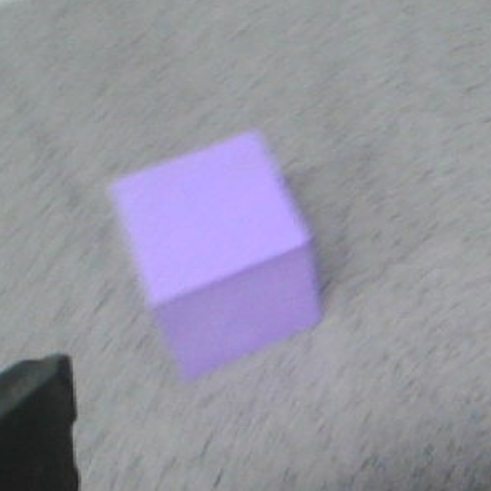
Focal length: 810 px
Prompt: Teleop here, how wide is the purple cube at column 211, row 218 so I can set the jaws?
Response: 6.2 centimetres.

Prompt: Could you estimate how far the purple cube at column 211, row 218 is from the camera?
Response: 30.8 centimetres.

